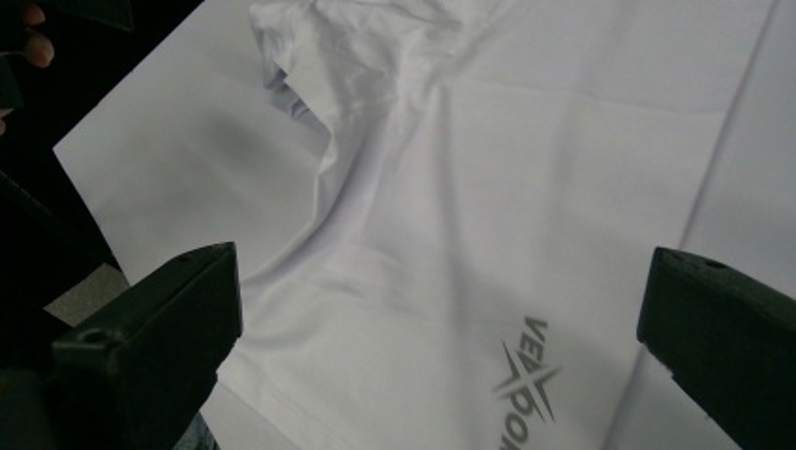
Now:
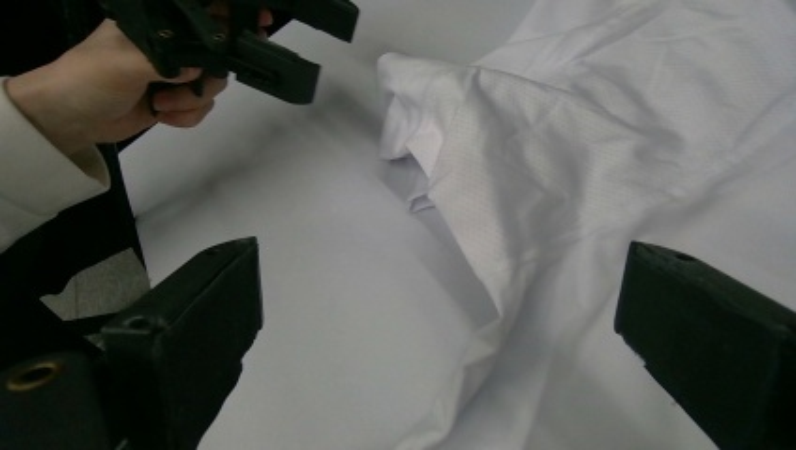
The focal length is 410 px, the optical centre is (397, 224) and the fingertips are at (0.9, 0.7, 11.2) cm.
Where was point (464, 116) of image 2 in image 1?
[302, 26]
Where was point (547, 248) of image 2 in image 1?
[373, 104]
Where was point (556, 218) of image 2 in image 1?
[378, 85]
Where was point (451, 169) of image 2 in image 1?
[298, 61]
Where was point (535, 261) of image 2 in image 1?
[362, 109]
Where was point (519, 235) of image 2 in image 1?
[346, 92]
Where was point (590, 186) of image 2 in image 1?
[402, 62]
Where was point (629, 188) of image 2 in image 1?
[424, 56]
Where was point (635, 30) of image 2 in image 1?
out of view
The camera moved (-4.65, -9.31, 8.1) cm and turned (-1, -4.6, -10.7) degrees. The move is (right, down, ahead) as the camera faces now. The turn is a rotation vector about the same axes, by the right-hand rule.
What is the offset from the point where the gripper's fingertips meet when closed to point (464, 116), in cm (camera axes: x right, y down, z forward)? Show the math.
In image 1: (302, 26)
Lens distortion: small
With the camera's turn undone = (302, 26) rotated by (1, 4.6, 10.7) degrees = (374, 8)
Parallax in y = 8 - 116 = -108 px
Pixels from centre = 8 - 224 = -216 px
Depth = (focal length * move down - pixels from centre * move ahead) / parallax = (410 * (-9.31) - (-216) * 8.1) / (-108) = (-3817.1 - (-1749.6)) / (-108) = -2067.5 / (-108) = 19.1 cm
Right of the camera = (x - centre x) * depth / focal length = (464 - 397) * 19.1 / 410 = 3.1 cm
Down from the camera = (y - centre y) * depth / focal length = (116 - 224) * 19.1 / 410 = -5.0 cm
Offset = (right, down, depth) - fingertips = (3.1, -5.0, 19.1) - (0.9, 0.7, 11.2) = (2.2, -5.7, 7.9) cm
Would closing now pinch that exact spot? no
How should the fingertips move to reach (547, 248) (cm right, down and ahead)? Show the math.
In image 1: (373, 104)
Lens distortion: small
With the camera's turn undone = (373, 104) rotated by (1, 4.6, 10.7) degrees = (429, 97)
Parallax in y = 97 - 248 = -151 px
Pixels from centre = 97 - 224 = -127 px
Depth = (focal length * move down - pixels from centre * move ahead) / parallax = (410 * (-9.31) - (-127) * 8.1) / (-151) = (-3817.1 - (-1028.7)) / (-151) = -2788.4 / (-151) = 18.5 cm
Right of the camera = (x - centre x) * depth / focal length = (547 - 397) * 18.5 / 410 = 6.8 cm
Down from the camera = (y - centre y) * depth / focal length = (248 - 224) * 18.5 / 410 = 1.1 cm
Offset = (right, down, depth) - fingertips = (6.8, 1.1, 18.5) - (0.9, 0.7, 11.2) = (5.9, 0.4, 7.3) cm
Would closing now pinch that exact spot? no
